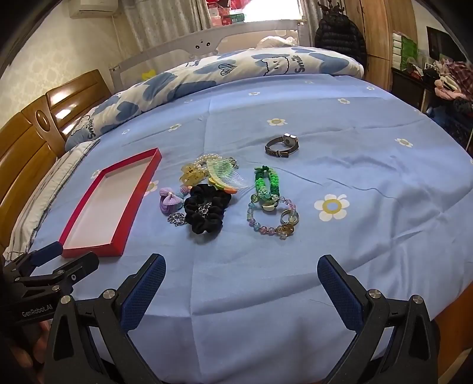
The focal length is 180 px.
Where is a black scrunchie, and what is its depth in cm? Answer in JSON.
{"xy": [202, 193], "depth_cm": 25.2}
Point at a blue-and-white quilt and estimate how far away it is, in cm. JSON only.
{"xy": [186, 79], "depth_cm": 76.6}
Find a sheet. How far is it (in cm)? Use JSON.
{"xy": [240, 308], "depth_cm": 15.2}
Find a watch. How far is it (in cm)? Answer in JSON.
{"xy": [289, 140], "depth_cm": 33.7}
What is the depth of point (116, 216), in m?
0.29
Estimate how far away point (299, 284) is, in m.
0.16
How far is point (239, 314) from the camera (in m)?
0.15
